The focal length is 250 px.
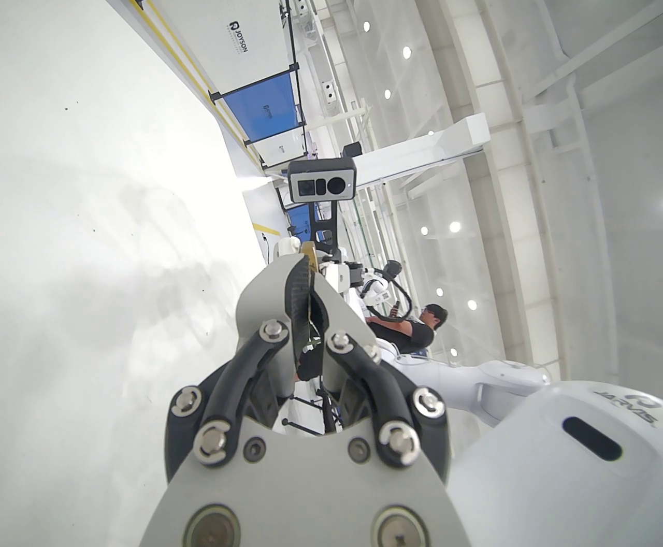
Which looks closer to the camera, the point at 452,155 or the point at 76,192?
the point at 76,192

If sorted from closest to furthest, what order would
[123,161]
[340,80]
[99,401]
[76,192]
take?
[99,401]
[76,192]
[123,161]
[340,80]

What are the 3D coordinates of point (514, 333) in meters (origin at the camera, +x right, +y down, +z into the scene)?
(3.100, 0.873, 3.694)

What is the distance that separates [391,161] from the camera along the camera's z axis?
3.733m

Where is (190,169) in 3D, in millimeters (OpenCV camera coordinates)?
(-209, -183, 413)

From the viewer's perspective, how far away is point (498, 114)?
9.951 feet

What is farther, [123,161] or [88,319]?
[123,161]

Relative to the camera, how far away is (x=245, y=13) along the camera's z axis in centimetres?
197.4

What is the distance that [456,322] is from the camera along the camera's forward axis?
4801mm

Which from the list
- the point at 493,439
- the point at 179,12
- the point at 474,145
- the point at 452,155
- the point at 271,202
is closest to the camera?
the point at 493,439

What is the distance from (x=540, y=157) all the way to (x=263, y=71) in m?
3.472

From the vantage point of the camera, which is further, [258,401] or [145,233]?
[145,233]

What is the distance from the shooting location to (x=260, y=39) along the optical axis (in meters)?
2.285

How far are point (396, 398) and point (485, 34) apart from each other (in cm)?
484.5

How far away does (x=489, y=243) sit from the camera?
3761 mm

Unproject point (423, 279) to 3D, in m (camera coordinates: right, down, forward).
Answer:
(2.415, 0.069, 5.393)

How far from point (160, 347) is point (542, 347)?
463.7 centimetres

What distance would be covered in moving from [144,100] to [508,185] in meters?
4.078

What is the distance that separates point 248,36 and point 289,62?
0.723 metres

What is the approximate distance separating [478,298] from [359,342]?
195.36 inches

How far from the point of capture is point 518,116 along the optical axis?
116.22 inches

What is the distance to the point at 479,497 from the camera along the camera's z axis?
26.0 cm

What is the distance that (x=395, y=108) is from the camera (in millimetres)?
4746
